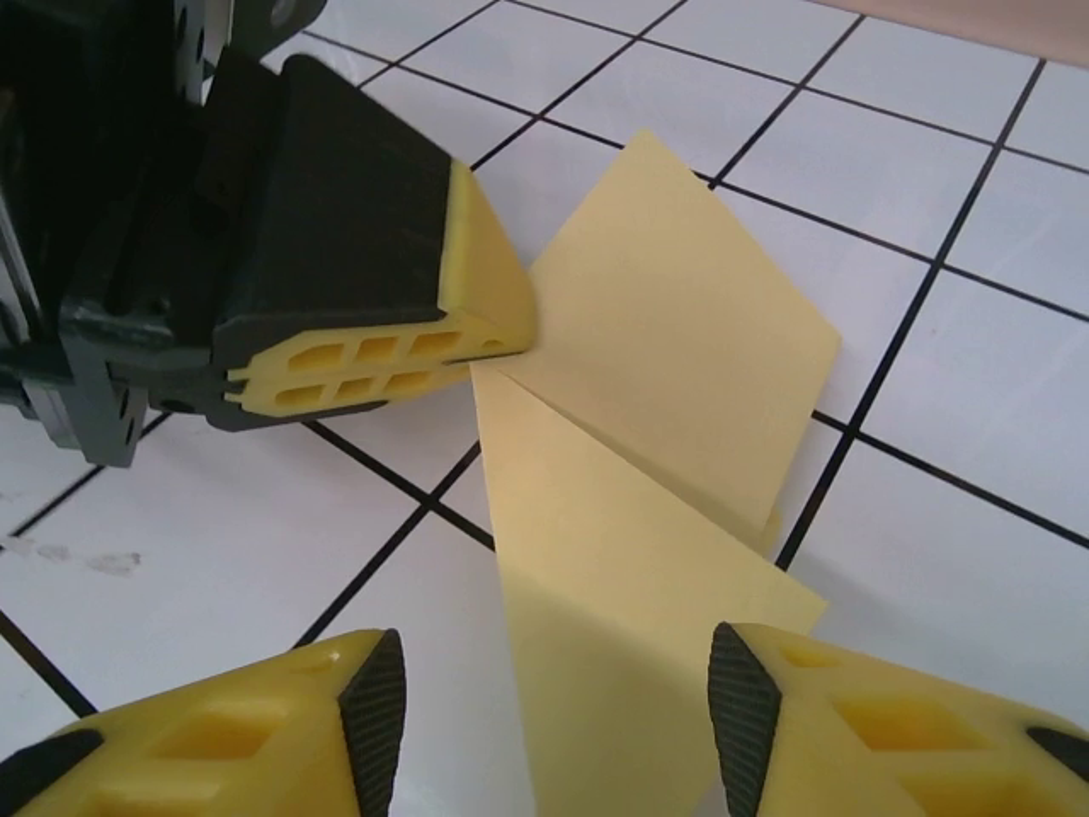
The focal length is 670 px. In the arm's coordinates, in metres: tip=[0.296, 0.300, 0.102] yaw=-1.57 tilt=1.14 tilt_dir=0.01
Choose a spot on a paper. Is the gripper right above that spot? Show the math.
Paper: pixel (662, 339)
Spot straight below the gripper: (563, 790)
Gap right in the image ≈ 0.029 m
Gap up in the image ≈ 0.097 m
Image right, in the arm's axes = (cos(yaw), sin(yaw)) = (cos(-1.57), sin(-1.57)) = (0.001, -1.000)
Image up, in the arm's axes = (-sin(yaw), cos(yaw)) = (1.000, 0.001)
Move = gap right × image right + gap up × image up = 0.029 × (0.001, -1.000) + 0.097 × (1.000, 0.001) = (0.097, -0.029) m
Goal = tip + move = (0.296, 0.300) + (0.097, -0.029) = (0.393, 0.271) m
Distance to move = √(0.097² + (-0.029)²) = 0.101 m
Lined up (within 0.02 m)? 0.101 ≥ 0.02, so no
